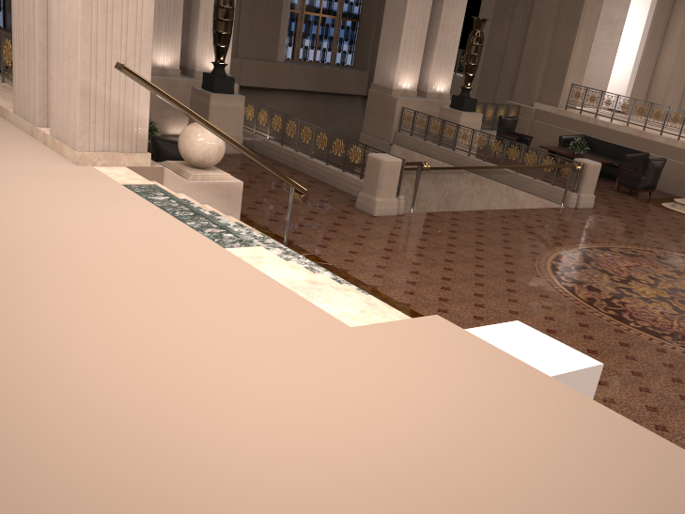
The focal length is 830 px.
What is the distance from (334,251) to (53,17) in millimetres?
3874

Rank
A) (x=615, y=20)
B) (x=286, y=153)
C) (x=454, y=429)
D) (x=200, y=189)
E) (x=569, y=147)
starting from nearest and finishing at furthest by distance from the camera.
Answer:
(x=454, y=429) < (x=200, y=189) < (x=286, y=153) < (x=569, y=147) < (x=615, y=20)

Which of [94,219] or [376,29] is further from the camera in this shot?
[376,29]

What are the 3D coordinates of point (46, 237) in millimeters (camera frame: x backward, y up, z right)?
(-5975, 125, -2069)

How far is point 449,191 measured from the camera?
57.1 ft

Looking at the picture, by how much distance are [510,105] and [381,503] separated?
1899 centimetres

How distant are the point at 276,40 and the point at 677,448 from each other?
21.6 m

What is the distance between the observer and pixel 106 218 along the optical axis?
6.63m

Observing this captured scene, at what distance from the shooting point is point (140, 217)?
268 inches

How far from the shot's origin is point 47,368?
4.08 m

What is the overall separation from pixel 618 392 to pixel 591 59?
21458 millimetres

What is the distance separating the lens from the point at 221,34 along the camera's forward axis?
1428 cm

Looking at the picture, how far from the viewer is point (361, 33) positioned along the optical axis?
2668 cm

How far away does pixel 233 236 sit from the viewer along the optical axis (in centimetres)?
671

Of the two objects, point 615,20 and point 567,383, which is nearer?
point 567,383

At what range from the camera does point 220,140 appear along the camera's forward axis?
30.1 ft

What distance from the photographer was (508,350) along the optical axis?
5.66m

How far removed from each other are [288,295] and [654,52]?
70.1 ft

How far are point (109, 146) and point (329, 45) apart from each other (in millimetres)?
18889

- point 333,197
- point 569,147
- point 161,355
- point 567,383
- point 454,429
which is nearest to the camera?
point 454,429

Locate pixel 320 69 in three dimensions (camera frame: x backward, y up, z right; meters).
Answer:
(-25.25, 5.38, -0.61)

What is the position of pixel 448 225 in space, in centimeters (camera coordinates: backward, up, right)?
(-1233, 45, 156)

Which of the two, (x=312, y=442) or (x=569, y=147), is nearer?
(x=312, y=442)
